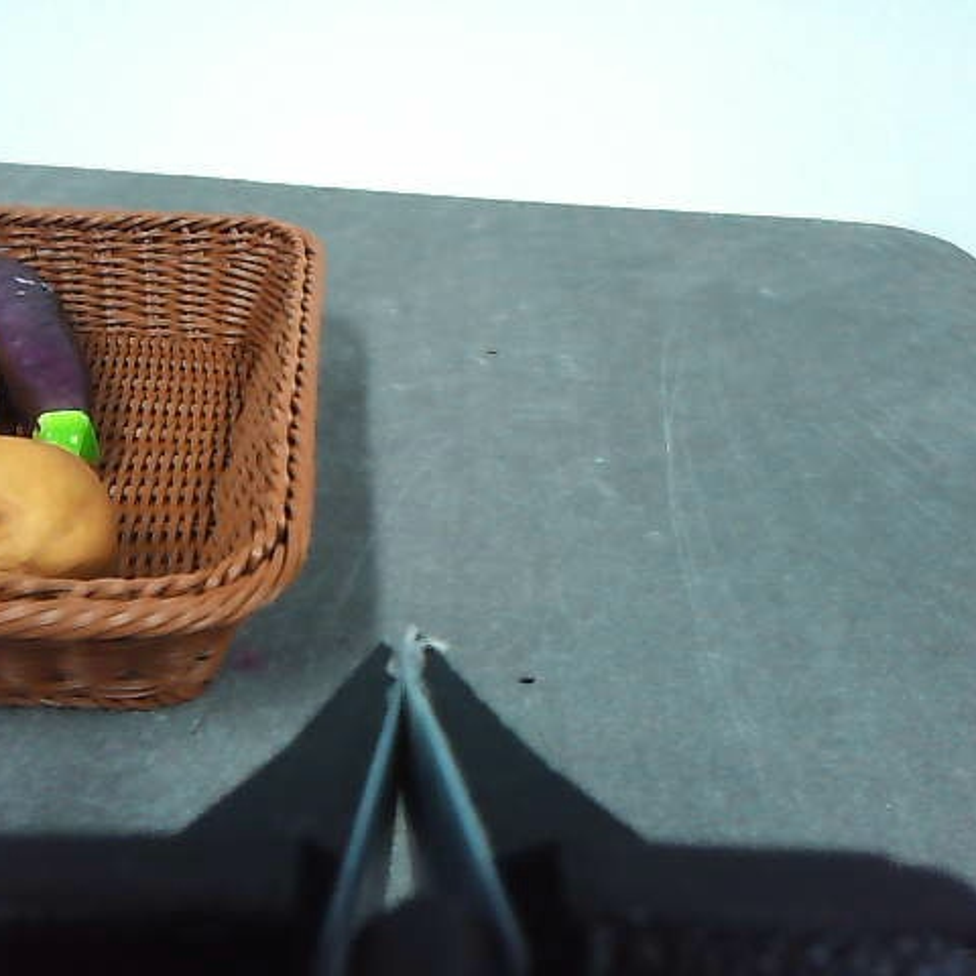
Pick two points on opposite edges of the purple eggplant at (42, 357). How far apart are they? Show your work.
Physical size ≈ 3.1 cm
Edges: (4, 379), (75, 339)
Size in pixels = √((75 - 4)² + (379 - 339)²) = 81 px
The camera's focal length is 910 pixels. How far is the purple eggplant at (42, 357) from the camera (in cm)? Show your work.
Distance = focal length · physical size / size in pixels = 910 · 3.1 / 81 = 34.8 cm
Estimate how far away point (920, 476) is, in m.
0.416
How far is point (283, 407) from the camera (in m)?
0.296
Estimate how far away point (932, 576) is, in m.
0.356
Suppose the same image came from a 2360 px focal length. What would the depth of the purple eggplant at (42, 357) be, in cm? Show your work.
Distance = focal length · physical size / size in pixels = 2360 · 3.1 / 81 = 90.3 cm
